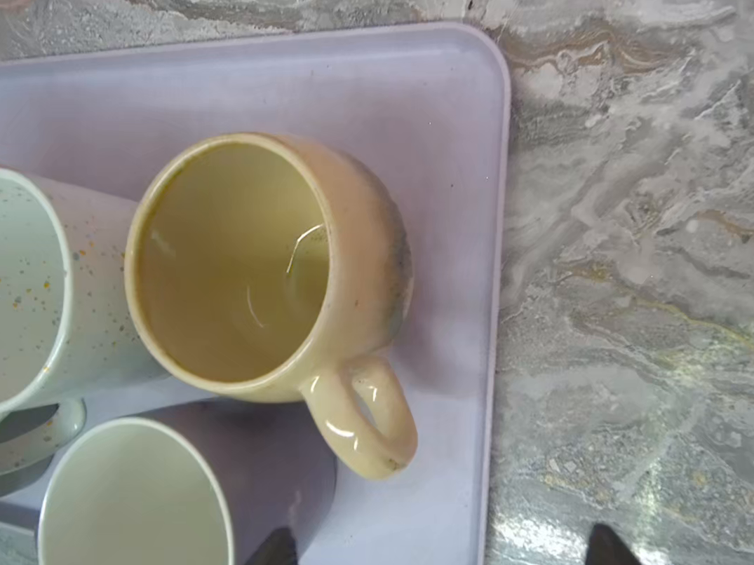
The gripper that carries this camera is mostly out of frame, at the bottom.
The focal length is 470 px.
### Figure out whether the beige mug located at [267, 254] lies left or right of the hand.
left

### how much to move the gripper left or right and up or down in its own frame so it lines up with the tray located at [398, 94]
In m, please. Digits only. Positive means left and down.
[+0.021, -0.062]

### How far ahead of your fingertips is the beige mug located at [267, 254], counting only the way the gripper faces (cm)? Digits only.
14.6

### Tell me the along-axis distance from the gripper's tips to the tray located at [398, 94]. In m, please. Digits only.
0.197

